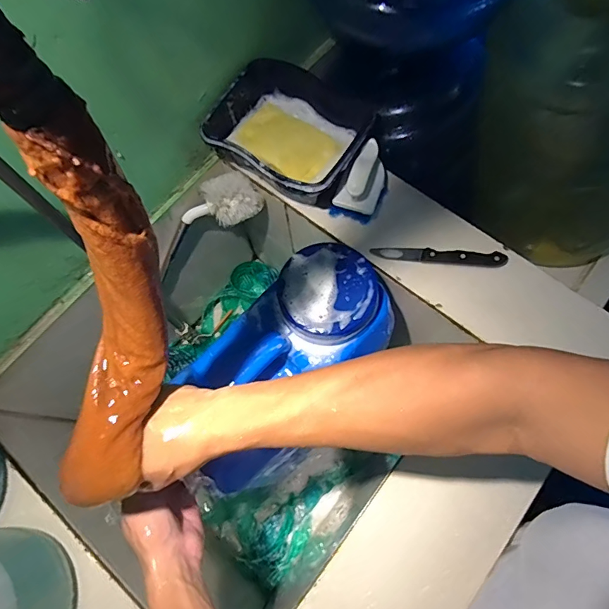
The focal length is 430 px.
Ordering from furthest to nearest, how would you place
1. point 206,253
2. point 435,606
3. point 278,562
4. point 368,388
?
1. point 206,253
2. point 278,562
3. point 435,606
4. point 368,388

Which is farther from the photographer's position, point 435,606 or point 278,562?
point 278,562

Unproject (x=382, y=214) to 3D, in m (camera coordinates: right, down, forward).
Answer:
(0.112, -0.129, 0.614)

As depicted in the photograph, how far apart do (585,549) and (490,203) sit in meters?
0.573

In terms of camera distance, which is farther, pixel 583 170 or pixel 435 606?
pixel 583 170

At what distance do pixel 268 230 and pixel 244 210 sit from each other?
149mm

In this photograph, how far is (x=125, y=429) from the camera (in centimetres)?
31.2

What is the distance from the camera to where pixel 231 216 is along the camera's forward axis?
0.651m

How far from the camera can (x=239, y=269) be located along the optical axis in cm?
96.0

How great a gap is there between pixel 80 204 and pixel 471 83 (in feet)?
1.994

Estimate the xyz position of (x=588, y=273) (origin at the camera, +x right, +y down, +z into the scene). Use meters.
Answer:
(0.490, -0.053, 0.737)

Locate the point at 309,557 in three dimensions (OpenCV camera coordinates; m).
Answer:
(0.008, 0.466, 0.786)

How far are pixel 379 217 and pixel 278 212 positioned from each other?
0.169 metres

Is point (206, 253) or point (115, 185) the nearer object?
point (115, 185)

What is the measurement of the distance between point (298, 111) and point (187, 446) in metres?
0.510

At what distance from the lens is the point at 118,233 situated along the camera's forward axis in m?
0.222

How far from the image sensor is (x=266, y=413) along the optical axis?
0.313 meters

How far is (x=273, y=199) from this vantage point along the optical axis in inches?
25.75

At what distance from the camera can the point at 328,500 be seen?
81.5 centimetres

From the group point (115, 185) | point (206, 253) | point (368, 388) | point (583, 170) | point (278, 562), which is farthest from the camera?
point (206, 253)

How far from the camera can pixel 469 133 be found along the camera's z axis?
678 millimetres

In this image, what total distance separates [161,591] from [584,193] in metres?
0.679

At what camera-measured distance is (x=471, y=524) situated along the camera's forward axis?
48.6 centimetres
